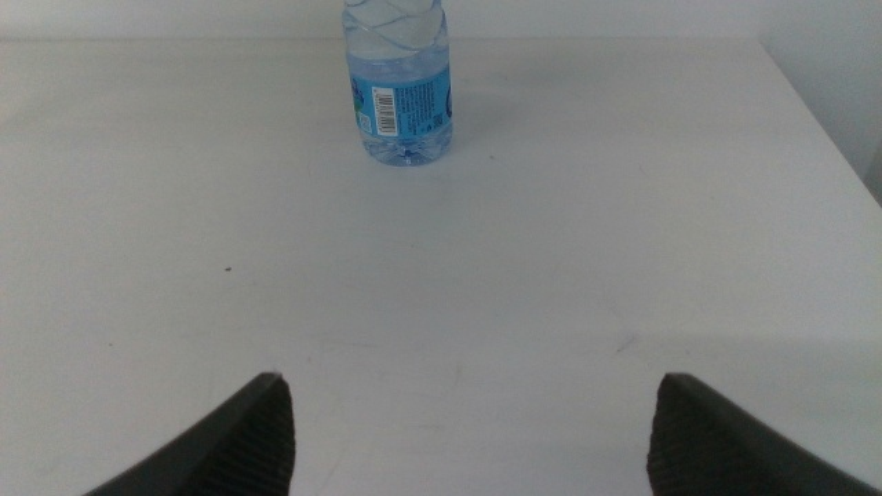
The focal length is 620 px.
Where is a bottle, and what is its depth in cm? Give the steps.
Location: (393, 28)
Edges: (352, 84), (448, 79)
Size in pixels = sqrt((448 - 352)**2 + (84 - 79)**2) = 96 px
True size ~ 6.1 cm
Depth = focal length * true size / size in pixels = 620 * 6.1 / 96 = 39.4 cm
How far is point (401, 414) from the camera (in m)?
0.266
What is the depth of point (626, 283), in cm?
32.1
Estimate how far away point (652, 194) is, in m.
0.379
